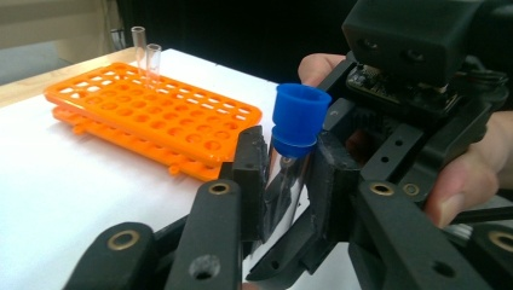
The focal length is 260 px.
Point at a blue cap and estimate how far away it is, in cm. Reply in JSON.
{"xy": [301, 104], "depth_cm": 8.0}
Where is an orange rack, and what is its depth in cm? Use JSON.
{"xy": [172, 121], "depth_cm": 29.8}
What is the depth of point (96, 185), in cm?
27.2
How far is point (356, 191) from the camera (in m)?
0.08
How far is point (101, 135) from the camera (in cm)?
30.9
